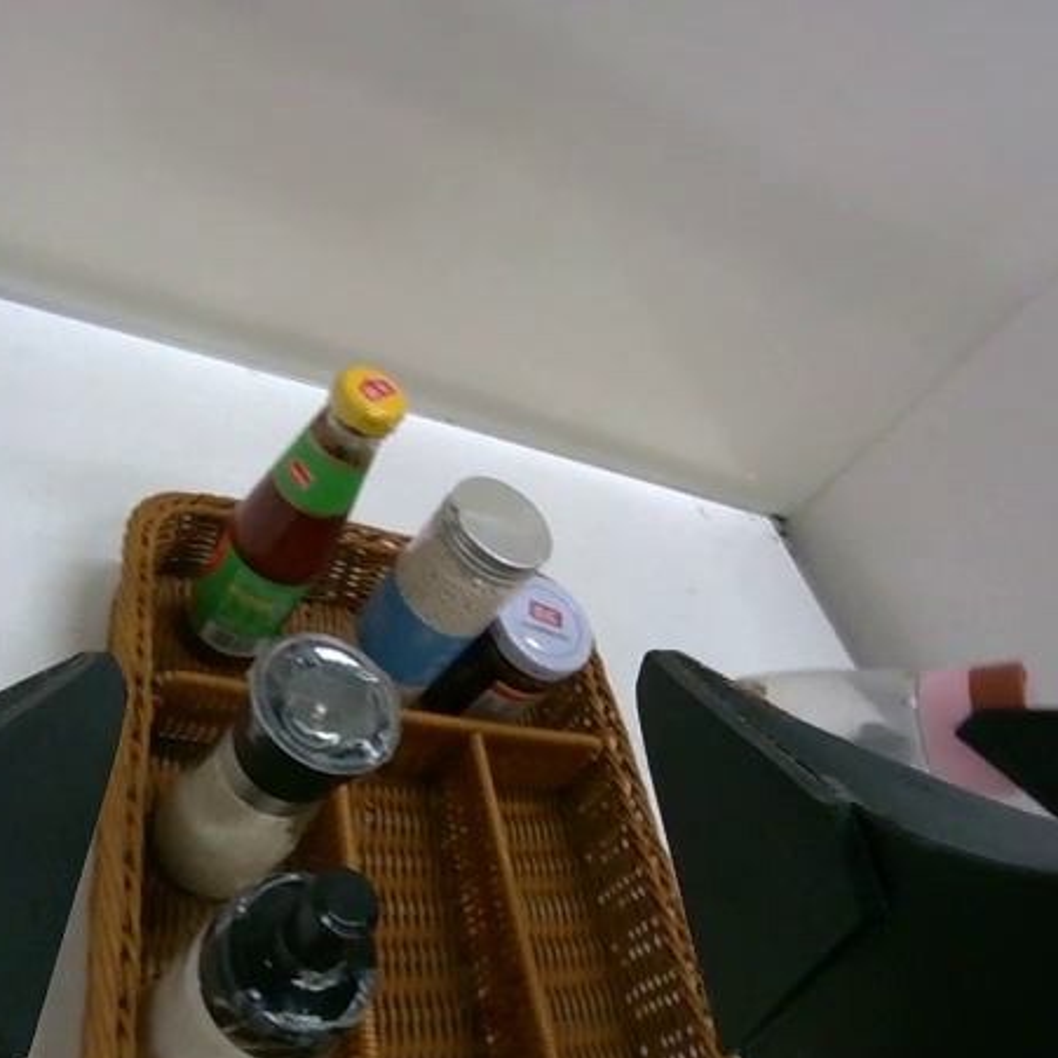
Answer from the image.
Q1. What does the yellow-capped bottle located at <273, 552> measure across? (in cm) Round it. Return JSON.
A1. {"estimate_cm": 5}

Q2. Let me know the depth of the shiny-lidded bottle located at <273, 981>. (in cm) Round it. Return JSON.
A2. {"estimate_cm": 29}

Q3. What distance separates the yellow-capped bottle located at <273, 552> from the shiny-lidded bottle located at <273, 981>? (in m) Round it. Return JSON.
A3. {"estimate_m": 0.20}

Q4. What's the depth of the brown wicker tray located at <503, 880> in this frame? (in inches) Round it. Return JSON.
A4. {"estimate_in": 17}

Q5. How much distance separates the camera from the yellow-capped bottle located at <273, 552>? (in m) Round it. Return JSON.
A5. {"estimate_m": 0.44}

